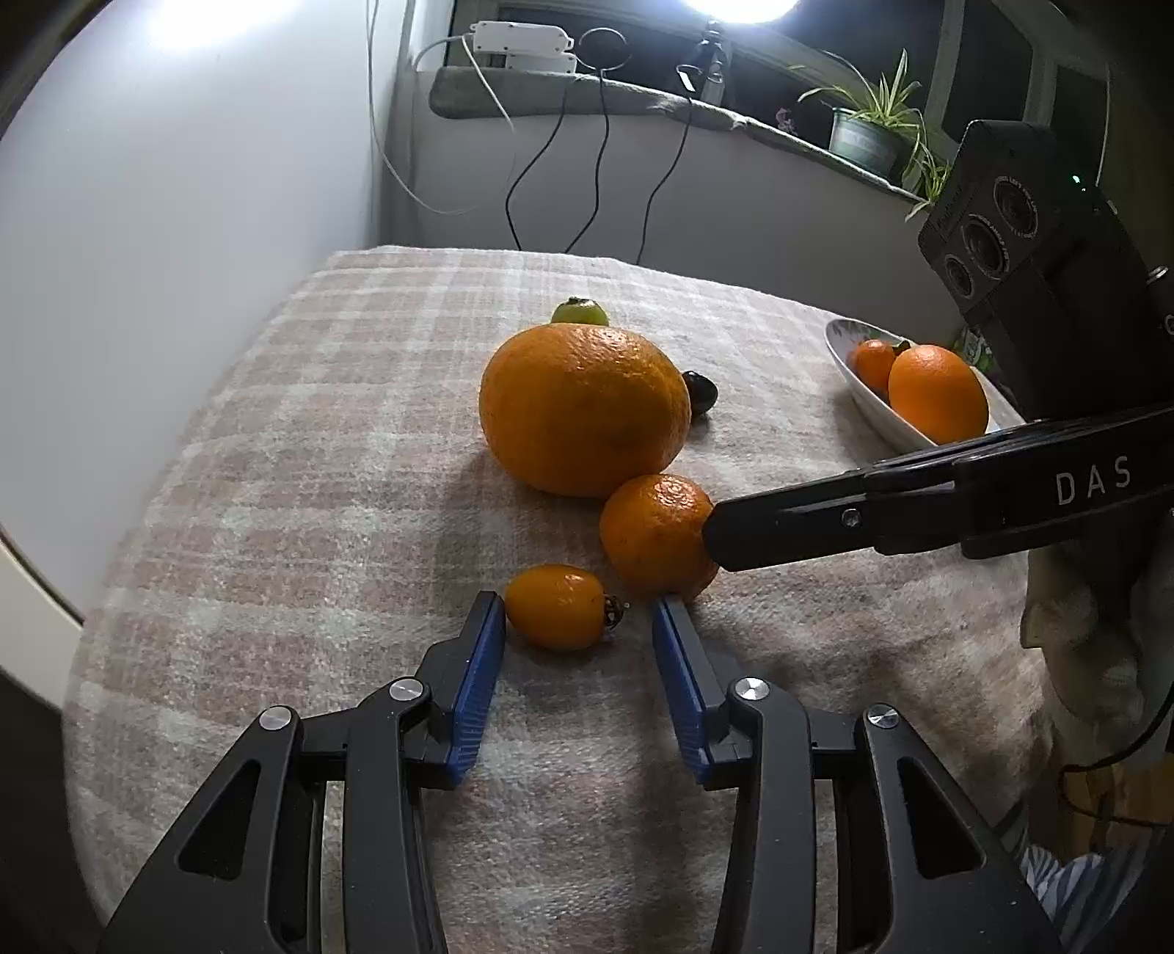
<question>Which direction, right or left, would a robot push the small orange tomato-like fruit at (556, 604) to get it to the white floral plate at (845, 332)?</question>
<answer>Right.</answer>
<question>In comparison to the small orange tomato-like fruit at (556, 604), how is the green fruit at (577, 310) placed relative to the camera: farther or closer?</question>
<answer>Farther.</answer>
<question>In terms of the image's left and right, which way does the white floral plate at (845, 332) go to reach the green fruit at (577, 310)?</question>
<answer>Left.</answer>
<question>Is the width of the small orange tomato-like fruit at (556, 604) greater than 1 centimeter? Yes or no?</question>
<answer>Yes.</answer>
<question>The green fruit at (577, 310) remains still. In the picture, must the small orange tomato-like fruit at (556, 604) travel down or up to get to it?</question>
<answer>Up.</answer>
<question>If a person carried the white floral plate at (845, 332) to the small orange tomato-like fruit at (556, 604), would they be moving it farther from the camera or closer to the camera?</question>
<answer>Closer.</answer>
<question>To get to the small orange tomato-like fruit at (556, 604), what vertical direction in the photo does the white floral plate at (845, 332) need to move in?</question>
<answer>Down.</answer>
